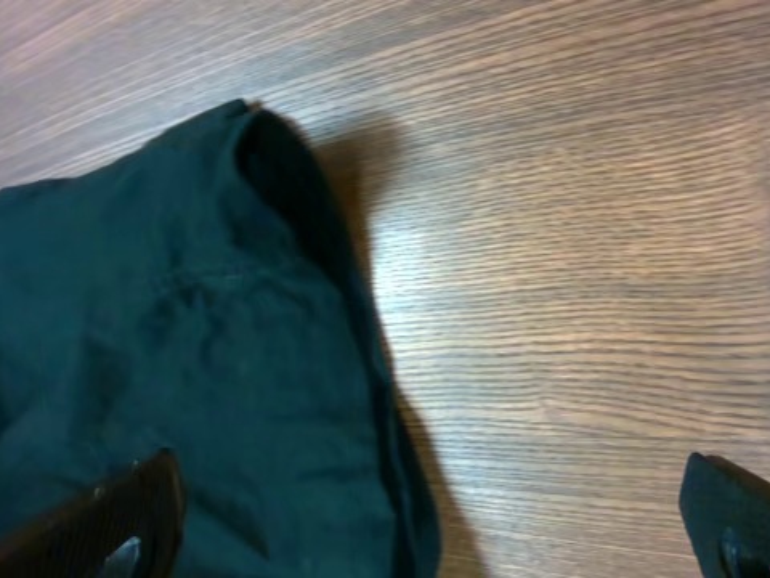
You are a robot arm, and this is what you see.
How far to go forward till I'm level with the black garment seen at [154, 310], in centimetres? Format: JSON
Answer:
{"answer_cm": 14.9}
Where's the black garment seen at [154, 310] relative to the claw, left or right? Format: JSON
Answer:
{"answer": "left"}
